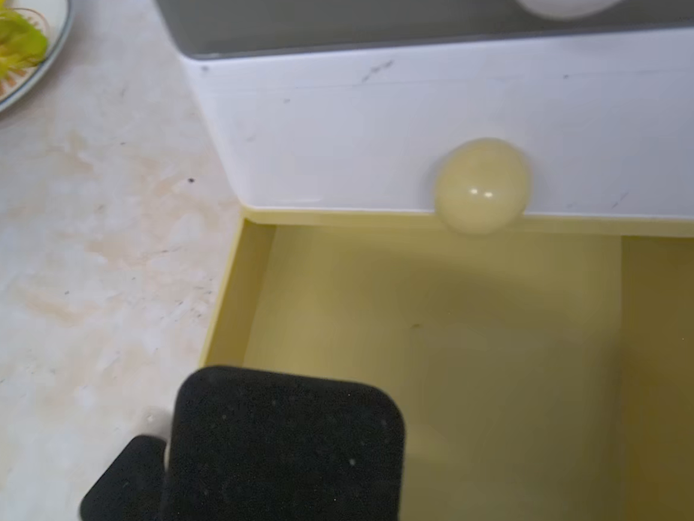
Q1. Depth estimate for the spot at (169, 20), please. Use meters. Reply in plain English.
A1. The spot at (169, 20) lies at roughly 0.111 meters from the camera.

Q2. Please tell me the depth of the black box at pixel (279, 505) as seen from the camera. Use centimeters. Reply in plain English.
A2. In camera coordinates, the black box at pixel (279, 505) has a depth of 8.0 centimeters.

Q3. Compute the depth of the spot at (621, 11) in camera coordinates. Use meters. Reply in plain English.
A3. The camera sees the spot at (621, 11) at a depth of 0.110 meters.

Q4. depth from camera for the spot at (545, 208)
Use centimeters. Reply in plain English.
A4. The estimated depth of the spot at (545, 208) from the camera is 17.0 centimeters.

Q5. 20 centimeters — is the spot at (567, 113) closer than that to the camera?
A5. Yep.

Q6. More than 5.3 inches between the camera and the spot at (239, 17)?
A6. Nope.

